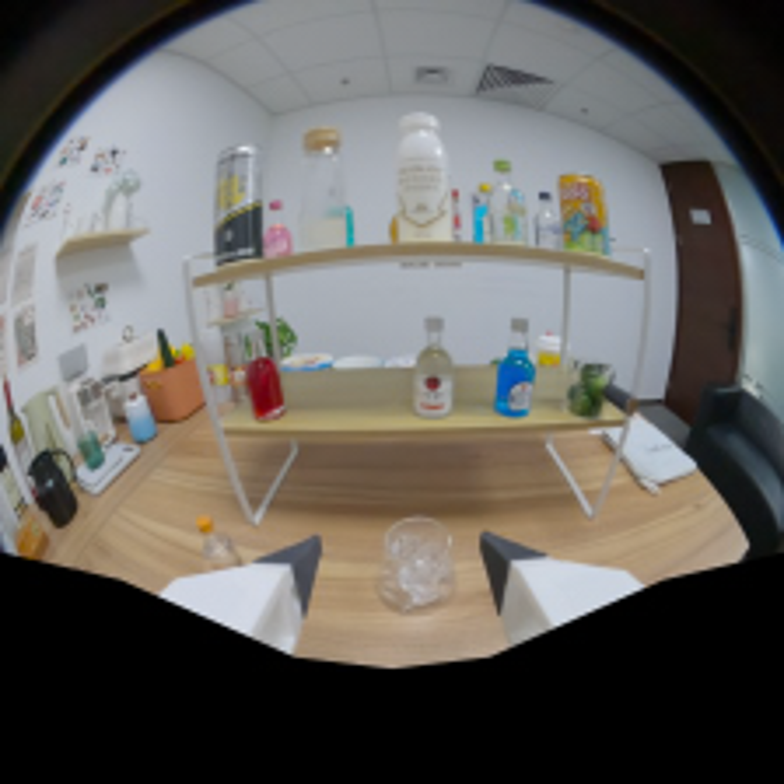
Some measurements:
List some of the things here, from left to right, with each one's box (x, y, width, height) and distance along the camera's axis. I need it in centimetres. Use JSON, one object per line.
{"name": "orange box", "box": [140, 360, 63, 64], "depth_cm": 65.3}
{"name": "two-tier wooden shelf rack", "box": [186, 242, 465, 283], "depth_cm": 35.5}
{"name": "small bottle with orange cap", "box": [196, 514, 46, 56], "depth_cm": 24.4}
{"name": "black beverage can", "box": [214, 144, 48, 122], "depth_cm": 21.8}
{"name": "red liquid bottle", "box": [245, 332, 39, 88], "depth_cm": 30.7}
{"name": "clear glass cup", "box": [378, 514, 77, 98], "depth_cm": 24.0}
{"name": "white bottle", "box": [396, 112, 56, 130], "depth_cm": 22.4}
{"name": "clear liquor bottle", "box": [413, 318, 42, 98], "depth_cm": 28.9}
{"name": "blue liquid bottle", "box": [494, 318, 42, 98], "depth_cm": 29.1}
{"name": "white bottle", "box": [536, 192, 28, 56], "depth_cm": 30.9}
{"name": "yellow beverage can", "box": [560, 175, 49, 81], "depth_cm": 20.8}
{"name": "clear glass cup", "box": [564, 360, 52, 60], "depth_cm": 27.5}

